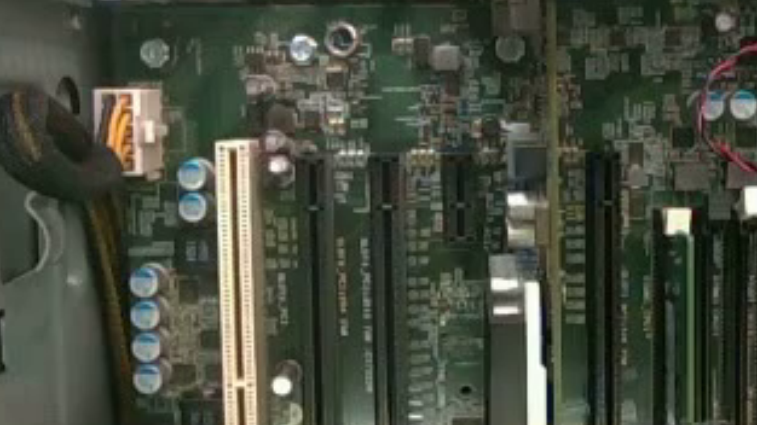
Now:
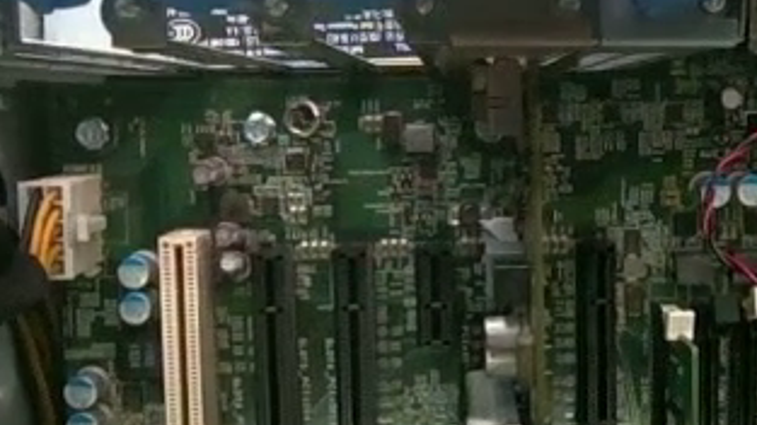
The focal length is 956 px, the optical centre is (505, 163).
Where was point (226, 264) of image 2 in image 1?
[274, 167]
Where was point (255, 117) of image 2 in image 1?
[299, 39]
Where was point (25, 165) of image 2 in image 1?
[95, 80]
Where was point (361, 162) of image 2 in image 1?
[393, 80]
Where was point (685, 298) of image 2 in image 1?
[683, 202]
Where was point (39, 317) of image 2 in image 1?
[108, 212]
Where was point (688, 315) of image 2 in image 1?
[685, 212]
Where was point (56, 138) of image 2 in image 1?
[120, 59]
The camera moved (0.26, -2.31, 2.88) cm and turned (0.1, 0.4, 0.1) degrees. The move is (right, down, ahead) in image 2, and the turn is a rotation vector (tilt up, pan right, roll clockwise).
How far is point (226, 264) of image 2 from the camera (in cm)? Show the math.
Same point in image 1: (274, 167)
Lens distortion: small
Corrected for the turn = (274, 167) rotated by (-0.1, -0.4, -0.1) degrees = (267, 169)
Parallax in y = 169 − 264 = -95 px
Pixels from centre = 169 − 163 = 6 px
Depth = (focal length × move down − pixels from centre × move ahead) ÷ parallax = (956 × (-2.31) − 6 × 2.88) ÷ (-95) = (-2208.36 − 17.28) ÷ (-95) = -2225.64 ÷ (-95) = 23.4 cm
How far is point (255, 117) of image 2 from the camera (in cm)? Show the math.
Same point in image 1: (299, 39)
Lens distortion: small
Corrected for the turn = (299, 39) rotated by (-0.1, -0.4, -0.1) degrees = (292, 41)
Parallax in y = 41 − 117 = -76 px
Pixels from centre = 41 − 163 = -122 px
Depth = (focal length × move down − pixels from centre × move ahead) ÷ parallax = (956 × (-2.31) − (-122) × 2.88) ÷ (-76) = (-2208.36 − (-351.36)) ÷ (-76) = -1857 ÷ (-76) = 24.4 cm
